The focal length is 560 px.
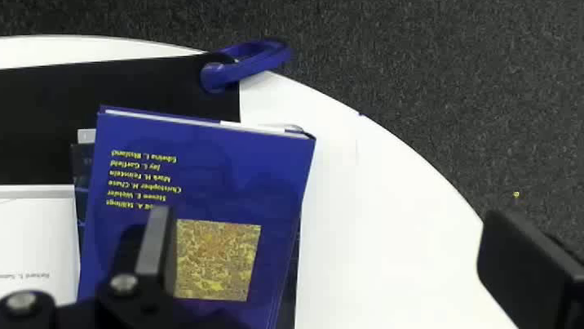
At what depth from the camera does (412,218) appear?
25.02 inches

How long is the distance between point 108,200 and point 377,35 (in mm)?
1012

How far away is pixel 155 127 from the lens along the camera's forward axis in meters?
0.433

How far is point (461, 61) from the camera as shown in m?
1.419

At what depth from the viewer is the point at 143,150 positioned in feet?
1.429

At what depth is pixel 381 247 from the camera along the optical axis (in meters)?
0.636

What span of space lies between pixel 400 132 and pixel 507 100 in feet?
0.960

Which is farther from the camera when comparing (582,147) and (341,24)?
(582,147)

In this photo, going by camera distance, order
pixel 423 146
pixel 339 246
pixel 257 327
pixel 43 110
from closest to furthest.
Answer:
pixel 43 110 < pixel 257 327 < pixel 339 246 < pixel 423 146

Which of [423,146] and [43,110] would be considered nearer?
[43,110]

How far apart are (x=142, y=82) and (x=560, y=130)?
1.351 m

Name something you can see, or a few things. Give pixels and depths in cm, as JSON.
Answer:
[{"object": "black sheet", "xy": [14, 126], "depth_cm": 47.6}, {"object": "thick book", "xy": [226, 191], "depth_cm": 46.8}]

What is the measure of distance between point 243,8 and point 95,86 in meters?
0.785

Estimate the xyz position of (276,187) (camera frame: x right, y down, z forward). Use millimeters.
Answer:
(-14, 19, 481)

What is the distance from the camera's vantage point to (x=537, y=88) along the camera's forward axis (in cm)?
150.7

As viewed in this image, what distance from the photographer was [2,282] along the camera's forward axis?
18.82 inches

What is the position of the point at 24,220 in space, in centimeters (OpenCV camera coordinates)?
(-23.6, 4.9, 46.7)

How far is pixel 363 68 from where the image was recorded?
53.04 inches
